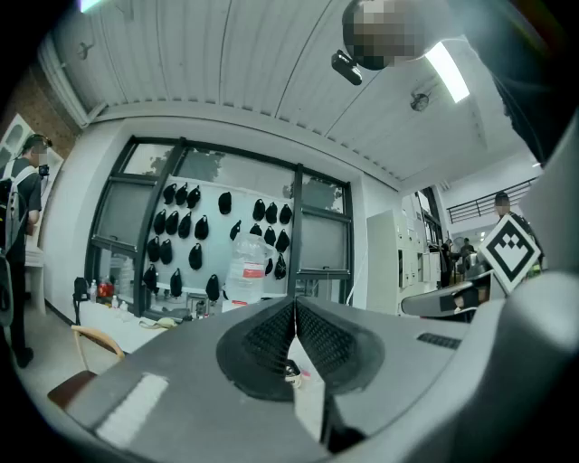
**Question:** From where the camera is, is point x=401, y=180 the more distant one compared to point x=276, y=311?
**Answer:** Yes

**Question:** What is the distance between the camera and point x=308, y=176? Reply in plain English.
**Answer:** The depth of point x=308, y=176 is 6.6 ft.

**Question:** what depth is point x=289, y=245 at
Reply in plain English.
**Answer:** From where the picture was taken, point x=289, y=245 is about 5.3 ft away.

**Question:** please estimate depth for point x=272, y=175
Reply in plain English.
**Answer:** The depth at point x=272, y=175 is 5.9 ft.

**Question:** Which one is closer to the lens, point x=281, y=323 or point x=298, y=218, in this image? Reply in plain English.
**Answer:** Looking at point x=281, y=323 and point x=298, y=218, what sits nearer the lens is point x=281, y=323.

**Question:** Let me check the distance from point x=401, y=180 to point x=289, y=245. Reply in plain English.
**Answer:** A straight line from point x=401, y=180 to point x=289, y=245 would be 8.9 ft long.

